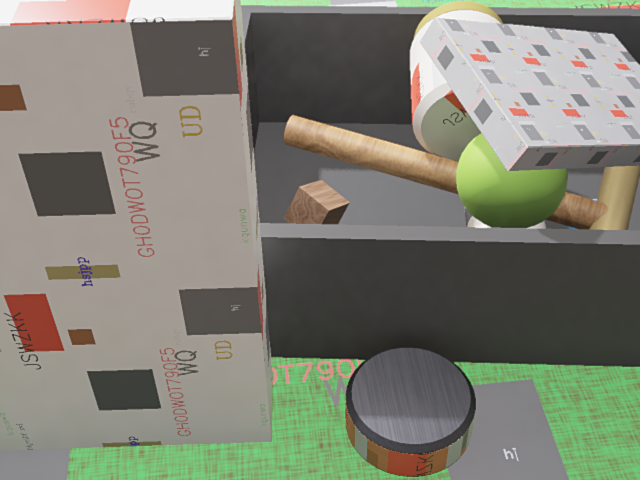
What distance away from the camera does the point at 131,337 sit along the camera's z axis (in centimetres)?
51.0

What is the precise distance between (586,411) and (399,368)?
13.4cm

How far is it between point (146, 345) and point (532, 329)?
0.264 metres

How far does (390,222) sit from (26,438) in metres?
0.334

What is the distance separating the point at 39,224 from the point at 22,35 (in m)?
0.110

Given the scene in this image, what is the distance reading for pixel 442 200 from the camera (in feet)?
2.493

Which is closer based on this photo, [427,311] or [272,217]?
[427,311]

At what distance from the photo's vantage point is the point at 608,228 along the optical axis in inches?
25.25

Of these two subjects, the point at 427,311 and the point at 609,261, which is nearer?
the point at 609,261

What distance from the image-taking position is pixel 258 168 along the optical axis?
2.613ft

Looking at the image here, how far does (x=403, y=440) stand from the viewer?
1.789ft

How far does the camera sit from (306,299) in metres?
0.596

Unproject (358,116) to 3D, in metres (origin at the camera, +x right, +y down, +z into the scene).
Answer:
(0.037, -0.118, 0.838)

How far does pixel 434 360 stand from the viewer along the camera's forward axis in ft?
1.939

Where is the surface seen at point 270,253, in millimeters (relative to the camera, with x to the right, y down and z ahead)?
(-32, 9, 568)

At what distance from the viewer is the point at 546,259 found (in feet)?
1.836

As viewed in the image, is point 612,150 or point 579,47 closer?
point 612,150
